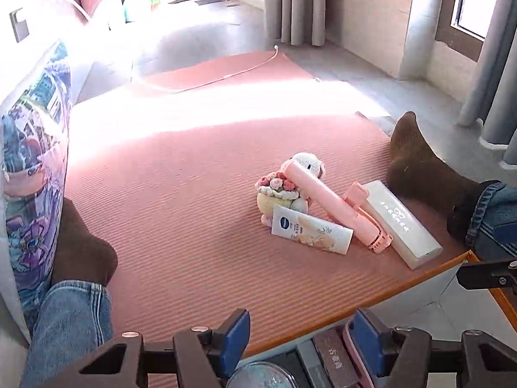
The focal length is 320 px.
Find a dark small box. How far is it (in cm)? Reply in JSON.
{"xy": [344, 377], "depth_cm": 25.4}
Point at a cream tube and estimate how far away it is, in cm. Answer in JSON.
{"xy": [292, 225], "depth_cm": 41.2}
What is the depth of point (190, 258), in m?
0.393
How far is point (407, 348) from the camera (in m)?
0.086
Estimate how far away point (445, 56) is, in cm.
72.7
